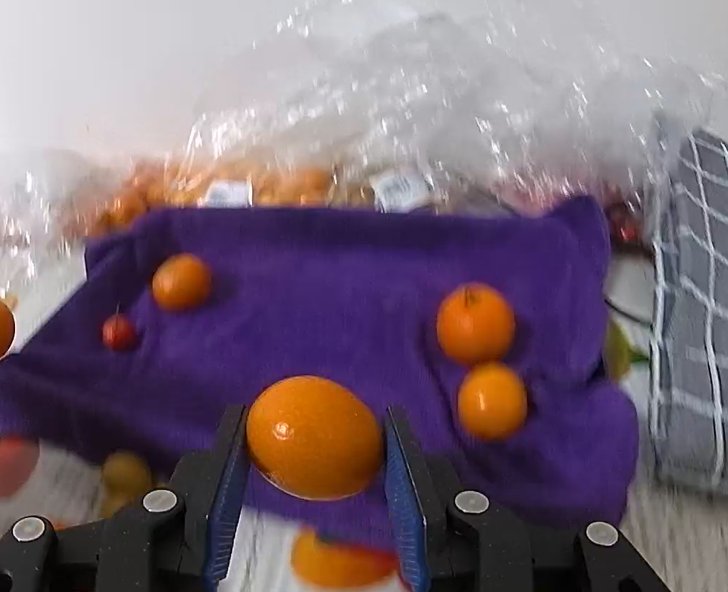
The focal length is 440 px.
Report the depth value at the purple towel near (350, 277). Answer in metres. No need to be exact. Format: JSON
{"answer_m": 0.31}
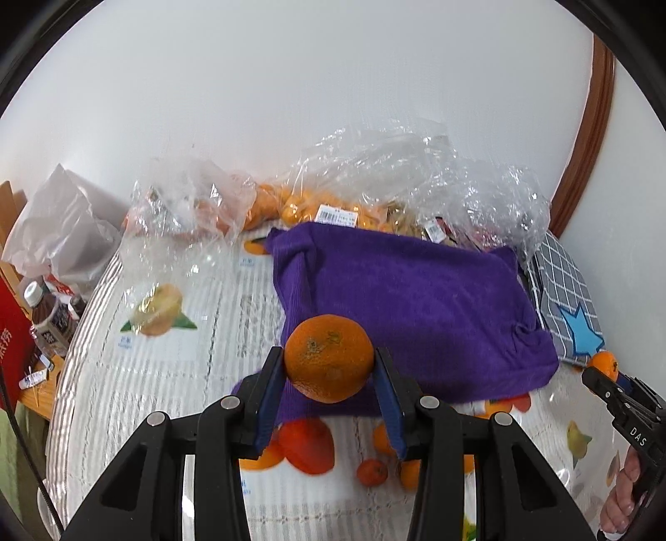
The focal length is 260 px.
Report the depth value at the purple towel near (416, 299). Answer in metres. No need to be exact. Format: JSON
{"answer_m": 0.30}
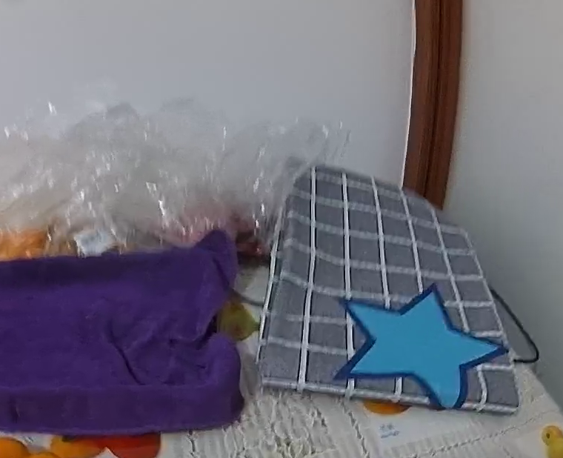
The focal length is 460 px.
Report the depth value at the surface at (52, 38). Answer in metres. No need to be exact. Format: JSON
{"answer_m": 0.51}
